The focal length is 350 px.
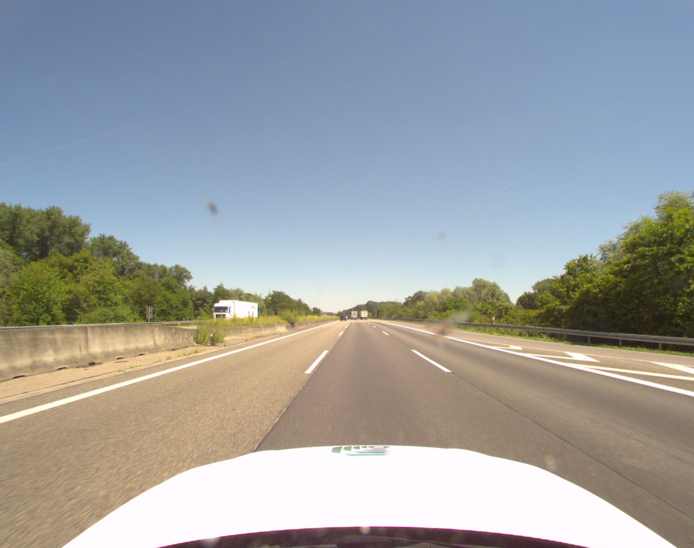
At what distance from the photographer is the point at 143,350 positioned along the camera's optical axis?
527 inches

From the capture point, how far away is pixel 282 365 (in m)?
10.6

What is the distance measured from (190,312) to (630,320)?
70.7m

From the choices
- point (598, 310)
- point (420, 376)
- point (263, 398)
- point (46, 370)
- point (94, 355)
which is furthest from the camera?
point (598, 310)

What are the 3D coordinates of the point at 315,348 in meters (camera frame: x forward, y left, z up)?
(16.16, 1.44, -3.44)

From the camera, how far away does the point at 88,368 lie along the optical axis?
1004cm

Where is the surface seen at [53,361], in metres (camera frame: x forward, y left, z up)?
(9.59, 7.93, -2.36)

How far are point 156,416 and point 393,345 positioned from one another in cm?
1348

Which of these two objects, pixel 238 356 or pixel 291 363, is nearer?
pixel 291 363

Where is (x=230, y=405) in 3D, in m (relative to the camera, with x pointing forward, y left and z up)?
(5.83, 1.97, -2.21)

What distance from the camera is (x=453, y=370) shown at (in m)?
9.21

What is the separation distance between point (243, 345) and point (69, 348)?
9.14 m

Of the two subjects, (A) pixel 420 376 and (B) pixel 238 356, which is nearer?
(A) pixel 420 376

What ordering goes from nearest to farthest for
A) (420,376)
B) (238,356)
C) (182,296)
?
1. (420,376)
2. (238,356)
3. (182,296)

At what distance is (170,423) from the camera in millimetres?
4912

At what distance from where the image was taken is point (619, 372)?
28.1 ft

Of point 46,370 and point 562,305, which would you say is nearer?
point 46,370

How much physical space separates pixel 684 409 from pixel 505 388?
2.65 m

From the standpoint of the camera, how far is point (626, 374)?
324 inches

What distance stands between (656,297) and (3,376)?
1069 inches

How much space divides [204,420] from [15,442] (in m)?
2.11

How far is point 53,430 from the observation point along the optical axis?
15.4 feet

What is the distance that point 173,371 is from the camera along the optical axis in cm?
964
